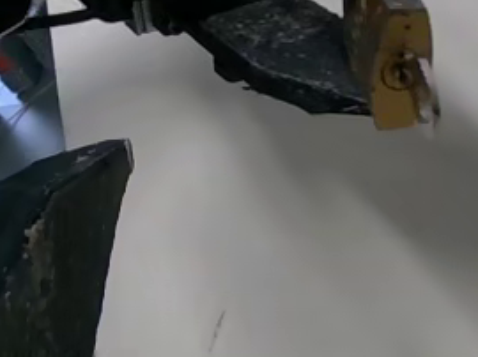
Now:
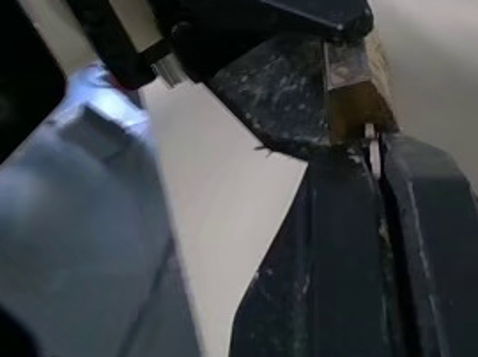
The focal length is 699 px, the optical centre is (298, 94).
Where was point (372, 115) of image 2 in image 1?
moved
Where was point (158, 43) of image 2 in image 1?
out of view
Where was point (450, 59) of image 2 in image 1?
hidden
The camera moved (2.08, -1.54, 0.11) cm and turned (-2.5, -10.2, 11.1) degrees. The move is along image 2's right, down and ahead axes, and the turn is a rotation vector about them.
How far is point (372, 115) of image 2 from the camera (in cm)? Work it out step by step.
In image 1: it moved, so can't triangulate
Depth ≈ 10.4 cm
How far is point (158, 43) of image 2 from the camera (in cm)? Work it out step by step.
In image 1: out of view, so can't triangulate
Depth ≈ 16.1 cm
